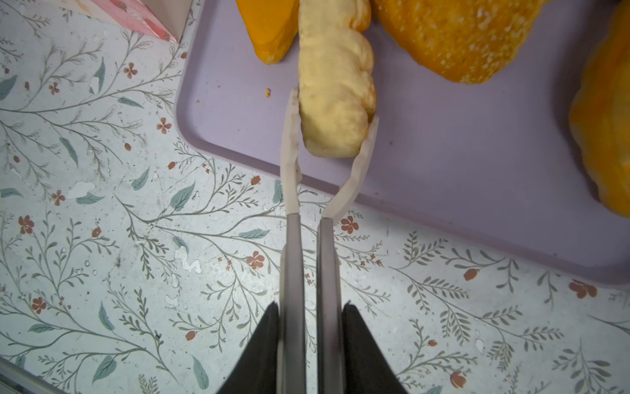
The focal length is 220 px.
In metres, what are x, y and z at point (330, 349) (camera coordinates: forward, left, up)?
(0.074, -0.006, -0.050)

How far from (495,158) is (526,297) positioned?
104mm

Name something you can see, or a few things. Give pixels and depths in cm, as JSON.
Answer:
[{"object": "pale loaf", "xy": [336, 85], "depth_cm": 12.8}]

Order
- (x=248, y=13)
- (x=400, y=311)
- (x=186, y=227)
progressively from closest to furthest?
(x=248, y=13) → (x=400, y=311) → (x=186, y=227)

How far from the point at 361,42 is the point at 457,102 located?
9.7 cm

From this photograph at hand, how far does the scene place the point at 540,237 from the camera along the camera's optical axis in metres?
0.168

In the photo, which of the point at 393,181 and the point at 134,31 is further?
the point at 134,31

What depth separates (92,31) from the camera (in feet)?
0.715

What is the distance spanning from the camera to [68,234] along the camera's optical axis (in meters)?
0.220

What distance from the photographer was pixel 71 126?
220 millimetres

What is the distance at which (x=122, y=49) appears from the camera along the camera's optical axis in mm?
214

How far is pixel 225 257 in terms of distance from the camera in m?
0.200

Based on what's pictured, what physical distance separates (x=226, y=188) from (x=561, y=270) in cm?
26.6

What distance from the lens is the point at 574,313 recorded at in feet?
0.550

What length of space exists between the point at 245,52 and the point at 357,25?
0.355 ft

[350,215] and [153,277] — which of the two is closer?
[350,215]

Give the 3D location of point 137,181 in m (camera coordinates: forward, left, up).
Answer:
(0.211, 0.168, 0.009)

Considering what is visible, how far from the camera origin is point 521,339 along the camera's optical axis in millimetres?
172
